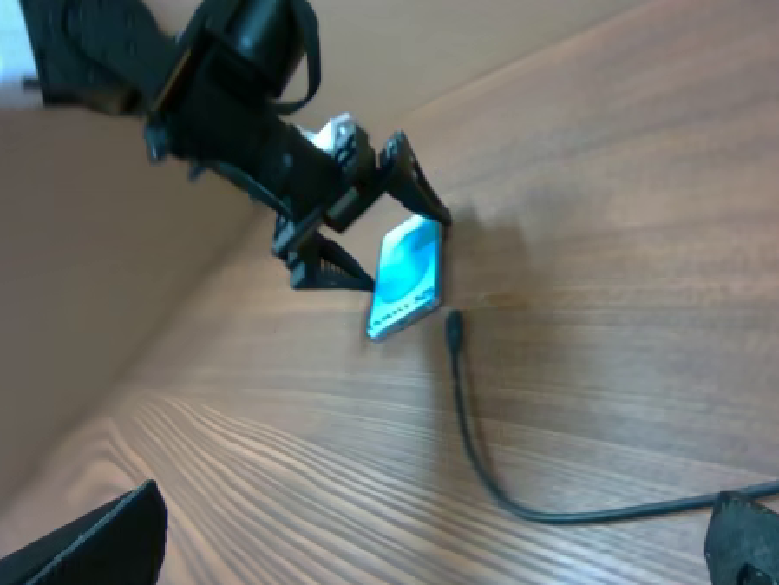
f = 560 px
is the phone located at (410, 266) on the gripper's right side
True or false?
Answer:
False
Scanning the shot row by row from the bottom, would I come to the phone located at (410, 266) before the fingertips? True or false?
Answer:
False
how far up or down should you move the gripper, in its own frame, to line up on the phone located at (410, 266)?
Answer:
8.5 centimetres down
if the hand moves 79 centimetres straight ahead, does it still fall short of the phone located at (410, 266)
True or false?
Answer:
False
